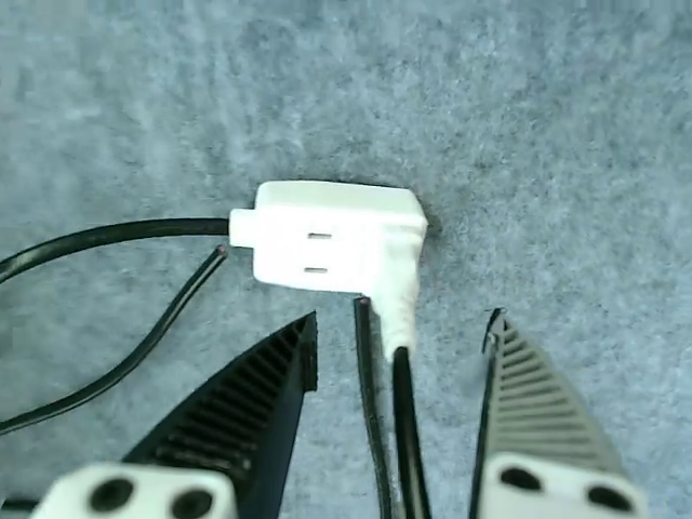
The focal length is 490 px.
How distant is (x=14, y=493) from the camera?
0.221 m

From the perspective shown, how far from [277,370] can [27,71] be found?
11.5 centimetres

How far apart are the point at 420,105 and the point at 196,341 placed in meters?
0.118

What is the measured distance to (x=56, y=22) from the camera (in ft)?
0.449

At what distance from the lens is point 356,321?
0.181 m

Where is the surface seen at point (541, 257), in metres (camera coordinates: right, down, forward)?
(0.070, -0.001, 0.175)

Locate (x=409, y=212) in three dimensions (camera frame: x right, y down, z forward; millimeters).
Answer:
(19, -15, 150)

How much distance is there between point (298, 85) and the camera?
5.82 inches

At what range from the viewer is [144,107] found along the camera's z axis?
0.486 feet

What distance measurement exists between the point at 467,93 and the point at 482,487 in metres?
0.116

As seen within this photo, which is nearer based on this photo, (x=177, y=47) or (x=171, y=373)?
(x=177, y=47)

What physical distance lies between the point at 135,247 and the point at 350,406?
4.09 inches

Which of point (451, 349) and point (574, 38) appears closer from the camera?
point (574, 38)

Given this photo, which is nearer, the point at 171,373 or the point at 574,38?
the point at 574,38

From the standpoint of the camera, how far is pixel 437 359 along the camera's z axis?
193mm

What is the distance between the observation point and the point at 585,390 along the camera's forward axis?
0.202 metres

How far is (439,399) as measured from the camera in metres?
0.201

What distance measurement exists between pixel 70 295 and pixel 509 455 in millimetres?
161

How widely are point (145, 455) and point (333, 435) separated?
0.448 feet

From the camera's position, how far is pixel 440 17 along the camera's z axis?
0.141 metres

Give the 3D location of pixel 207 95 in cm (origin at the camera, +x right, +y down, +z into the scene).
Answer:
(-4.2, -5.0, 14.7)
